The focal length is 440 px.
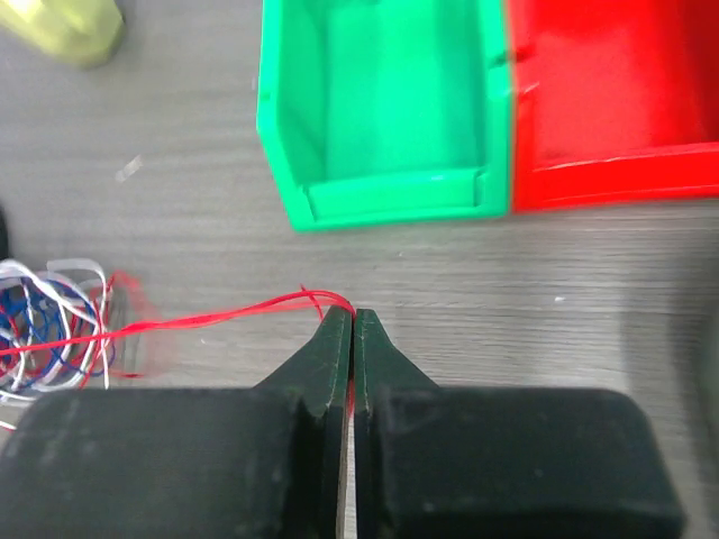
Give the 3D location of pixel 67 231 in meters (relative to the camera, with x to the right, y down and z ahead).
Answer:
(-0.221, -0.028, 0.328)

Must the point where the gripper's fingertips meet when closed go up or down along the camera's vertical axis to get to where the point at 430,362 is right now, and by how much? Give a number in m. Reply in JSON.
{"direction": "down", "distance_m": 0.035}

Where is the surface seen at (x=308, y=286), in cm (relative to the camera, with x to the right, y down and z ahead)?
(-3.3, 1.1, 27.6)

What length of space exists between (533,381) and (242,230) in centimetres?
20.1

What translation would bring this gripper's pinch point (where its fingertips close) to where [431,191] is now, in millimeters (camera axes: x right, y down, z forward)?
(39, -58, 79)

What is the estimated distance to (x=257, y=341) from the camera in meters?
0.277

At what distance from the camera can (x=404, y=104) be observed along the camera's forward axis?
283 mm

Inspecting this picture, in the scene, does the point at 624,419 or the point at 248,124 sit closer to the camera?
the point at 624,419

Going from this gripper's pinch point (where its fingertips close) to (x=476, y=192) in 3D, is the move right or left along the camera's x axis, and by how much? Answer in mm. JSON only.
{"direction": "right", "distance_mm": 62}

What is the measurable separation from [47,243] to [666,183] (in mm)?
403

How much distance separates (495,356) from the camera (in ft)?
0.800

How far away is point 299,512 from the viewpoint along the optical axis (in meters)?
0.049

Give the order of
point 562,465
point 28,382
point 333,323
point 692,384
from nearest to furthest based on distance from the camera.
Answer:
point 562,465 < point 333,323 < point 692,384 < point 28,382

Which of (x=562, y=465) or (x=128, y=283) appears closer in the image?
(x=562, y=465)

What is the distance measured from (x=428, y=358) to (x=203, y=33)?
29.3 cm

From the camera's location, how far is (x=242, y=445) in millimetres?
32

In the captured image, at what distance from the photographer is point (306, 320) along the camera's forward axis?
0.273 m

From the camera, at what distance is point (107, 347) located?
0.299 meters

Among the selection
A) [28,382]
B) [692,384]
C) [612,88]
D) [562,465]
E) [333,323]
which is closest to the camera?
[562,465]

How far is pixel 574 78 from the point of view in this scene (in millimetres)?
261

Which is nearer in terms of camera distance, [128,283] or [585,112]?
[585,112]

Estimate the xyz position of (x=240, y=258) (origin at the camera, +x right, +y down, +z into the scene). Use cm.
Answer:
(-7.9, -0.7, 29.1)

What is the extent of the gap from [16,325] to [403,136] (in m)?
0.294

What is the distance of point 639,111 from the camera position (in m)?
0.248

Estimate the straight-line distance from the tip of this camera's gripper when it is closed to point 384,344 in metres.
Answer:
0.042

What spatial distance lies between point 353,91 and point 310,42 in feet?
0.135

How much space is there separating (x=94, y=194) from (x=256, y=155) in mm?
133
